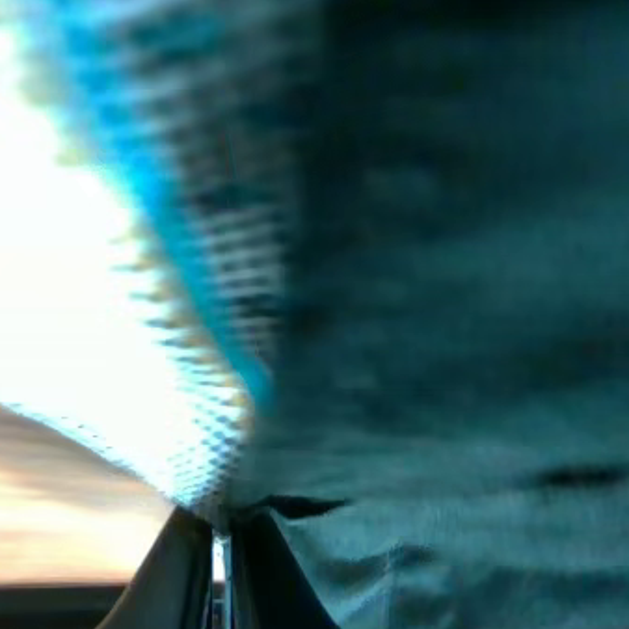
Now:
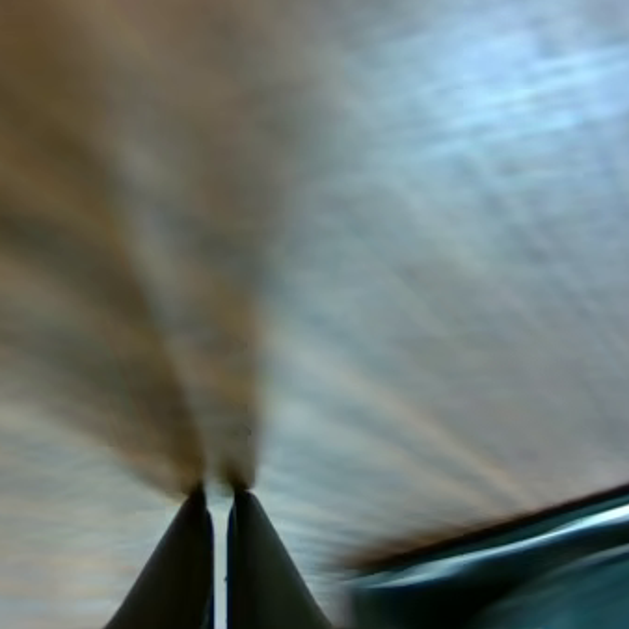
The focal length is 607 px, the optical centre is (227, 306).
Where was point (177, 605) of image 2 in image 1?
on the gripper
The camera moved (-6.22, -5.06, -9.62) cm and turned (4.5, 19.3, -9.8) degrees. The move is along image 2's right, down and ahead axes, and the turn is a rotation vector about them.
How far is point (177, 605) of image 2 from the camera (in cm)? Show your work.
Match in image 1: it moves with the camera, so can't triangulate
Depth ≈ 6.0 cm
